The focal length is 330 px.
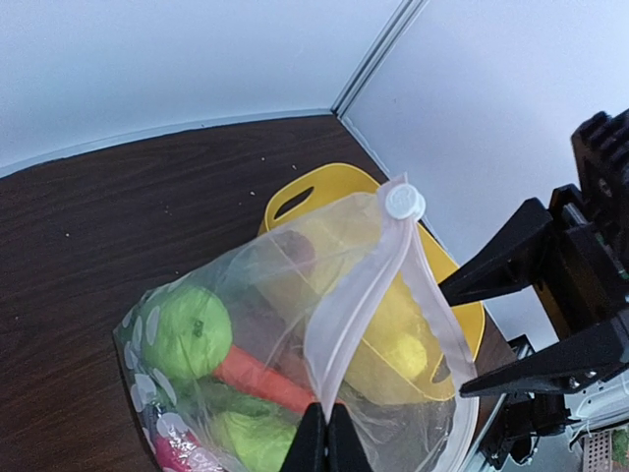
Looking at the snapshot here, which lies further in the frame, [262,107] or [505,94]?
[262,107]

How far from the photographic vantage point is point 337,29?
1.791ft

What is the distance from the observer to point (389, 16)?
22.81 inches

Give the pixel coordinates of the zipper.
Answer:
[362,295]

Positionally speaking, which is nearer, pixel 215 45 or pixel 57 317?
pixel 57 317

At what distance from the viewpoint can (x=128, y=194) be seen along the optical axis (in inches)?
15.63

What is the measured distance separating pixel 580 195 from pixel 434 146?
553 millimetres

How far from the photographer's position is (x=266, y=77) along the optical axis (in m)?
0.556

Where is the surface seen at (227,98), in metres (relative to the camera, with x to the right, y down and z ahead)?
(-0.173, -0.267, 0.544)

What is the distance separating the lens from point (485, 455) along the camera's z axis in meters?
0.432

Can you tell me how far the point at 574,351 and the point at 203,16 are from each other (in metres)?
0.531

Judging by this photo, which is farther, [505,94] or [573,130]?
[505,94]

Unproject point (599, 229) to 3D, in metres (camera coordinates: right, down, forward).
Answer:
(0.136, -0.008, 0.123)

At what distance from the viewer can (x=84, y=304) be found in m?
0.301

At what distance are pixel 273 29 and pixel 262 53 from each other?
50 millimetres

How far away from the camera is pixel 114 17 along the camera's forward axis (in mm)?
287

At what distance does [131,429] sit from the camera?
10.34 inches

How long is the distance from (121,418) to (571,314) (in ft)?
1.278
